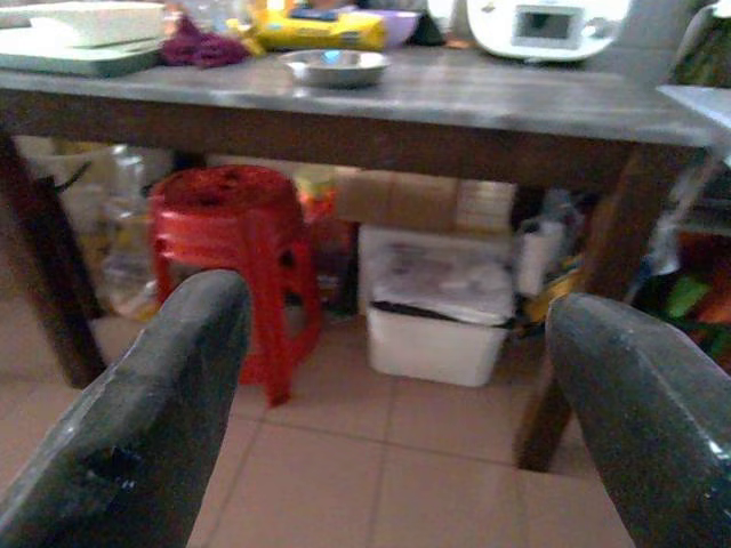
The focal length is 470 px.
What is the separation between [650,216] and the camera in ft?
1.995

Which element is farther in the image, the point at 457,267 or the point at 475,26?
the point at 457,267

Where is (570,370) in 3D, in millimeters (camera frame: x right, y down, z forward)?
(41, 20, 92)

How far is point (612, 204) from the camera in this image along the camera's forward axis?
621 mm

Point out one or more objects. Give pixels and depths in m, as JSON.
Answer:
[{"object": "red plastic stool", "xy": [223, 217], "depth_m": 0.858}, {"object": "white box", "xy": [440, 313], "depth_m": 1.009}]

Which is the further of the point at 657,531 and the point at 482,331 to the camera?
the point at 482,331

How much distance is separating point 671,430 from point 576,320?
0.029m

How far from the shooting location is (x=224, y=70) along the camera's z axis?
2.367ft

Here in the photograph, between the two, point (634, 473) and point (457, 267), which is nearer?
point (634, 473)

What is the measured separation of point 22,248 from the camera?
2.839 feet

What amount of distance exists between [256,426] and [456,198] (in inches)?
28.31

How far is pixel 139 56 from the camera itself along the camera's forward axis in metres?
0.689

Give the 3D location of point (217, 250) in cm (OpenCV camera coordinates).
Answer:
(-28.8, -4.1, 88.1)

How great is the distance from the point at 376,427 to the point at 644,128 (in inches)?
30.92

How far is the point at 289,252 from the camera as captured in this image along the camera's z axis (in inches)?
45.25

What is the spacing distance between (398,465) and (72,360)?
0.766 m

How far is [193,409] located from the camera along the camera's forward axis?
71 mm

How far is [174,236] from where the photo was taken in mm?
885
